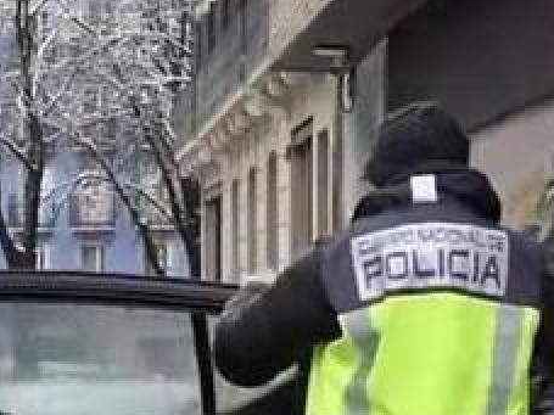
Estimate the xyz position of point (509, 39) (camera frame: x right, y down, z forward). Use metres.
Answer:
(1.61, -1.16, 17.23)

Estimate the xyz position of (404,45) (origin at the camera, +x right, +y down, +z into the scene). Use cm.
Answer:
(110, -139, 2137)

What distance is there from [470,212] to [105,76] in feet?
147

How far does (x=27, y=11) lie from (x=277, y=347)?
4468cm

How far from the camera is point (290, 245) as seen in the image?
29.5 meters

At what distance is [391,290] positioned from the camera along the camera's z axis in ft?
16.0

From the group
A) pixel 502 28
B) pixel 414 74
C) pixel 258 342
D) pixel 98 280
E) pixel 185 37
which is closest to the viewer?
pixel 258 342

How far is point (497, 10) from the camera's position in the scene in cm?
1760

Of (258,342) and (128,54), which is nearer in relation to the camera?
(258,342)

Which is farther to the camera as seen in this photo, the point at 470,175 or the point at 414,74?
the point at 414,74

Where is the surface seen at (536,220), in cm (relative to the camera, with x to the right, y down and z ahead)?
(62, 3, 588)

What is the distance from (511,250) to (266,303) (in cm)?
51

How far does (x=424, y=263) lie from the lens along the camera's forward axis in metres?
4.88

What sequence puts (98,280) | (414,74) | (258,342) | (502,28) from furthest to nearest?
(414,74)
(502,28)
(98,280)
(258,342)

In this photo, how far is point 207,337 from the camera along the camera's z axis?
623cm

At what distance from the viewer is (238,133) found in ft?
111

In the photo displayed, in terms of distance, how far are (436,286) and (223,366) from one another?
1.73 ft

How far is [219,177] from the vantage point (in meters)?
38.5

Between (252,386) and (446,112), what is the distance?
714mm

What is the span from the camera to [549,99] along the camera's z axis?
16.1m

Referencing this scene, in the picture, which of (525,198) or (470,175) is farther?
(525,198)

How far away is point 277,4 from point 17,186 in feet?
174

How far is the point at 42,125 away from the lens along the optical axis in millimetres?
49363
